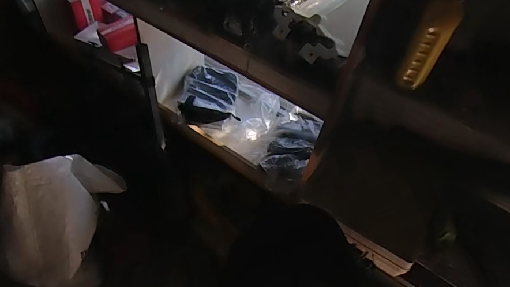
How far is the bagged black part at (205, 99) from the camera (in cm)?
131.2
